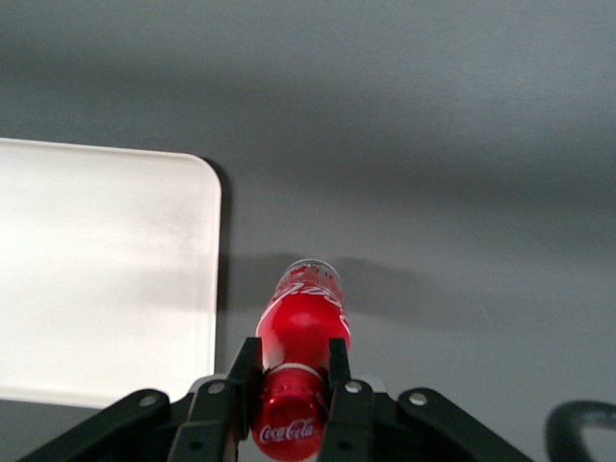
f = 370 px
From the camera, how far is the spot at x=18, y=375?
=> 386 millimeters
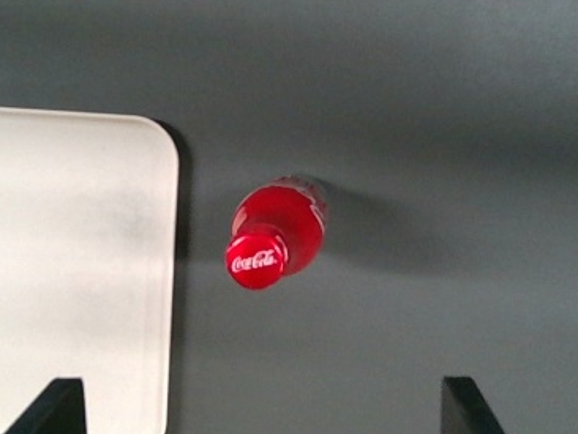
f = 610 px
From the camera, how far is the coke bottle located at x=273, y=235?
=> 275 millimeters
